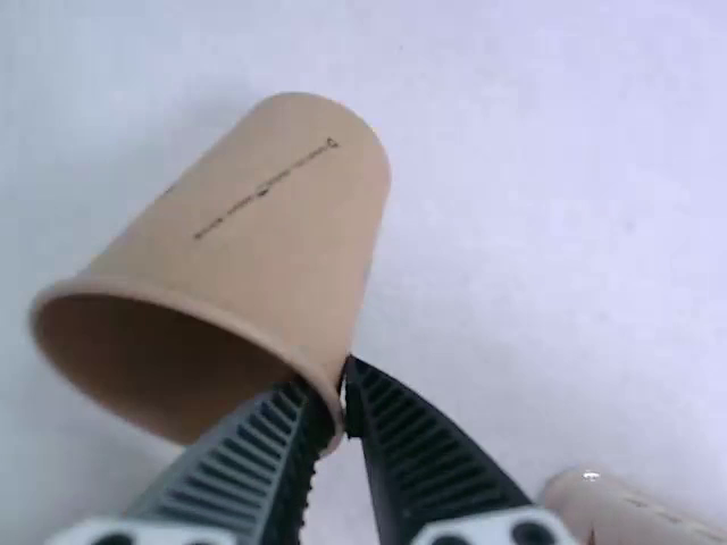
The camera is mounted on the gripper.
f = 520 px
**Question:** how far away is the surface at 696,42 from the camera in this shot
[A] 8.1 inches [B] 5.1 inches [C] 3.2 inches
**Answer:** A

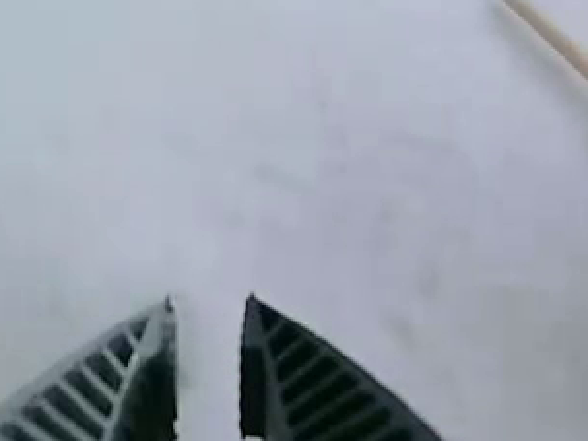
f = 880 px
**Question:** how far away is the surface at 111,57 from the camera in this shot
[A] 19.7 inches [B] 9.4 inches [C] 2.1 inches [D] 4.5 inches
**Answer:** B

